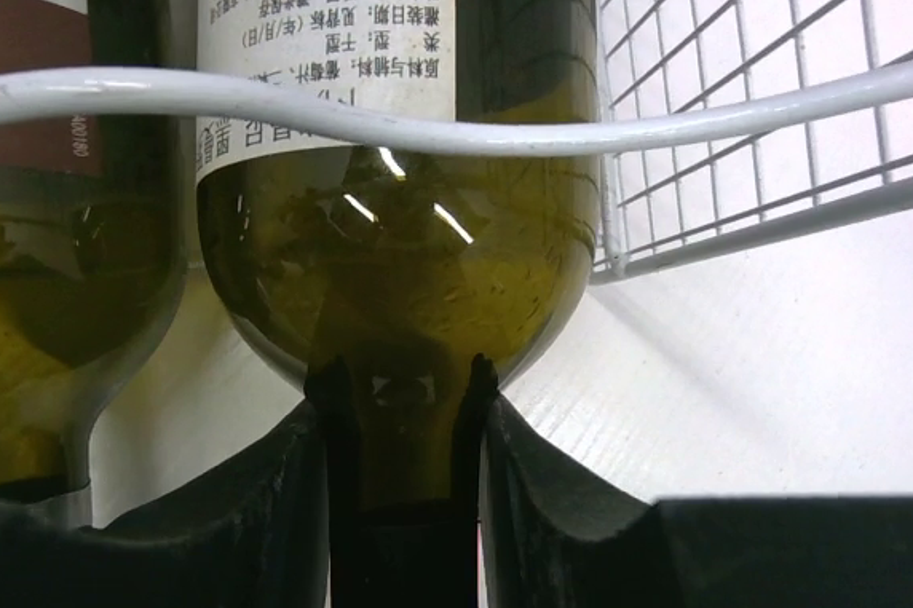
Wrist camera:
**If the robot picked up the bottle near (51,264), which way would it have to carry it in the image to reach the label near (339,16), down or up?
a. up
b. down**
a

**With respect to the bottle near (51,264), is the label near (339,16) on the right or the left as seen in the photo?
a. left
b. right**
b

